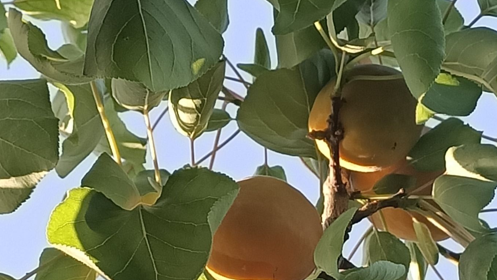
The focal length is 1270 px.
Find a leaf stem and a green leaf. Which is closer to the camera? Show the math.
Leaf stem: at (106, 124), depth ≈ 55.8 cm
Green leaf: at (148, 234), depth ≈ 45.1 cm
Comparison: 45.1 < 55.8
Answer: green leaf
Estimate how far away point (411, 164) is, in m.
0.56
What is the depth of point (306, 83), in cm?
55.3
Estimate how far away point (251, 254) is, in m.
0.54
